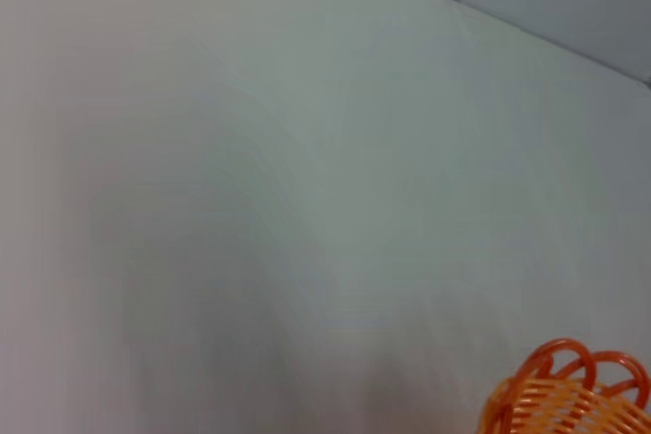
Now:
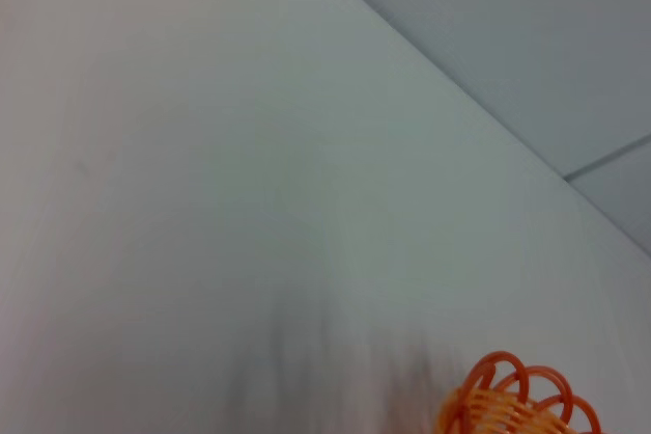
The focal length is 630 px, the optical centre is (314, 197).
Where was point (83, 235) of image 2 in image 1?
out of view
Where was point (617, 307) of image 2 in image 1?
[524, 112]
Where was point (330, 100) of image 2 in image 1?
[125, 3]
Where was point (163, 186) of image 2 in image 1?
out of view
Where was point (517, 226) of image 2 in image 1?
[397, 69]
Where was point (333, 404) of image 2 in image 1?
[194, 370]
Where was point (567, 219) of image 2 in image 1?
[459, 33]
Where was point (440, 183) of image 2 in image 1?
[292, 55]
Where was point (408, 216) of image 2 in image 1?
[257, 114]
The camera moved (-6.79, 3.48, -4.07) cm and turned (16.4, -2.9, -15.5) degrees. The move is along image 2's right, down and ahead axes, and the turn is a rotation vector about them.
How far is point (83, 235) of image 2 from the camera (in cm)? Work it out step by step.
Match in image 1: out of view, so can't triangulate
Estimated depth ~ 22.5 cm
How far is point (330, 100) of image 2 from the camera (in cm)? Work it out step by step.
Match in image 1: (125, 3)
Lens distortion: small
Without the rotation = (125, 3) rotated by (-16.4, 2.9, 15.5) degrees = (199, 152)
Shift in x = 199 - 330 = -131 px
Pixels from centre = 199 - 314 = -115 px
Depth = (focal length * move right - pixels from centre * move ahead) / shift = (630 * (-6.79) - (-115) * (-4.07)) / (-131) = (-4277.7 - 468.05) / (-131) = -4745.75 / (-131) = 36.2 cm
